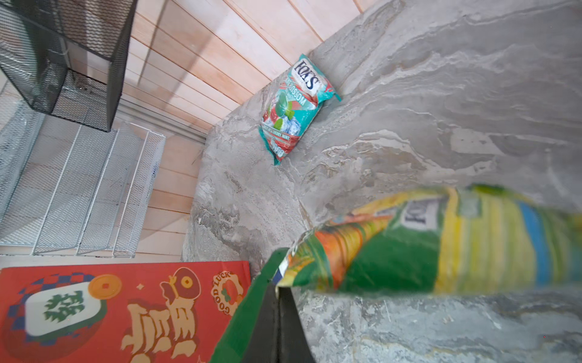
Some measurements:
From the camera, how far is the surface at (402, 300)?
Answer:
~17.8 centimetres.
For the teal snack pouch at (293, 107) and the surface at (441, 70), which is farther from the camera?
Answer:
The teal snack pouch at (293, 107).
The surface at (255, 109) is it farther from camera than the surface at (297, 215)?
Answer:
Yes.
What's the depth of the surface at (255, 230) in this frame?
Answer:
~36.9 centimetres.
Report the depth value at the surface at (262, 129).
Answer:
~40.2 centimetres.
